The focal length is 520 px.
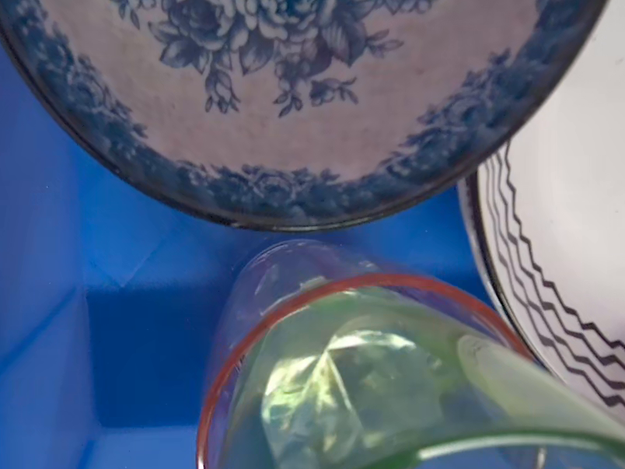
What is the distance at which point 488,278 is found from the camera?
0.574 ft

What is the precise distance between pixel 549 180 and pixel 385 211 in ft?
0.391

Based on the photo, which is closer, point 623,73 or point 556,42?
point 556,42

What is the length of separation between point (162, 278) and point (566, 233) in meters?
0.149

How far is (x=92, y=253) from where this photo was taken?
19.3cm

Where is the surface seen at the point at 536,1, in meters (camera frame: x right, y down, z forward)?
(0.042, -0.042, 0.114)

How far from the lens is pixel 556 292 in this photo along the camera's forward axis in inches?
7.98

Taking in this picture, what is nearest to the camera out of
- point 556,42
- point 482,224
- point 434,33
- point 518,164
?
point 556,42

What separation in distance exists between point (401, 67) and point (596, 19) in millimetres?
38

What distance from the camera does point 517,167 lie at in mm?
196

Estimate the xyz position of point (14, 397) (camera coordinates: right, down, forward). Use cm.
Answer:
(-7.9, 4.0, 12.5)

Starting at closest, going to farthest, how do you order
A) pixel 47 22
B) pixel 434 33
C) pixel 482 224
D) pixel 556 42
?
pixel 47 22
pixel 556 42
pixel 434 33
pixel 482 224

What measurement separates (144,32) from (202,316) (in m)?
0.115

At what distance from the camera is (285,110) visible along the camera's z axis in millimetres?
131

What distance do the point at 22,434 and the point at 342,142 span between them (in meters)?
0.111

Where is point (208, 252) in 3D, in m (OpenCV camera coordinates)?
(-0.043, 0.007, 0.202)

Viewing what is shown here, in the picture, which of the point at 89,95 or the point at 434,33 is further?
the point at 434,33

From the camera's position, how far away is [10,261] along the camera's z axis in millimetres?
125

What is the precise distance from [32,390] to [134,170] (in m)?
0.087

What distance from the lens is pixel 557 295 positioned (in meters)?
0.202

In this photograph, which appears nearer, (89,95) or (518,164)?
(89,95)

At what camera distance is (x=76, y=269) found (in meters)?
0.186

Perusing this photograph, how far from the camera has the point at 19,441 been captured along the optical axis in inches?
4.99
